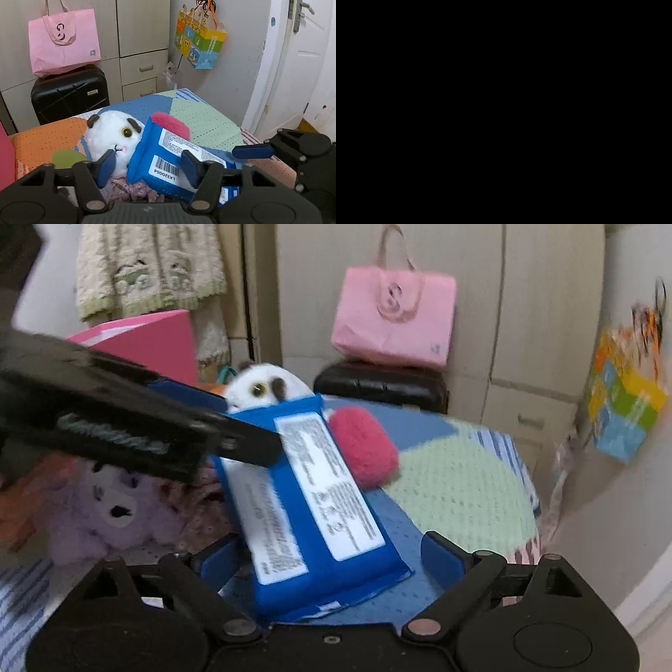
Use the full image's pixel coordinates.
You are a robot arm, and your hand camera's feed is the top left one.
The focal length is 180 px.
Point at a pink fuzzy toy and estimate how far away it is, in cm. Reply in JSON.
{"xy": [171, 124], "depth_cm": 22.3}
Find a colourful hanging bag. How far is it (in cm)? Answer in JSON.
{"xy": [199, 40], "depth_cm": 70.2}
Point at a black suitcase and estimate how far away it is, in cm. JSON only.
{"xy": [70, 93], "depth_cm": 70.7}
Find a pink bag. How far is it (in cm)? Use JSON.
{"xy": [63, 40], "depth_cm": 67.5}
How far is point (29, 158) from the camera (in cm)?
21.6
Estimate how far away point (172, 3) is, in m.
0.96
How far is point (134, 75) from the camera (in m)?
1.11
